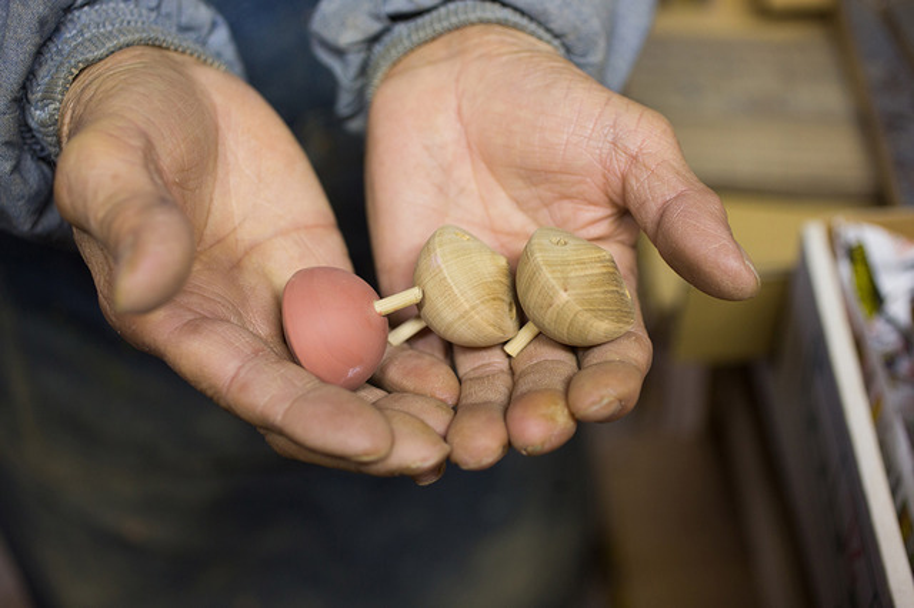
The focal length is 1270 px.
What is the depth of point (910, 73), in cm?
56.7
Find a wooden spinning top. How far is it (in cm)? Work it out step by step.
Location: (570, 291)
Edges: (524, 247), (616, 337)
Apparent size = √((616 - 524)² + (337 - 247)²) = 129 px
Real size ≈ 3.9 cm
Depth = focal length · real size / apparent size = 1270 · 3.9 / 129 = 38.4 cm
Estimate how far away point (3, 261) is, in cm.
46.5
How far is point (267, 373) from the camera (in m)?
0.35
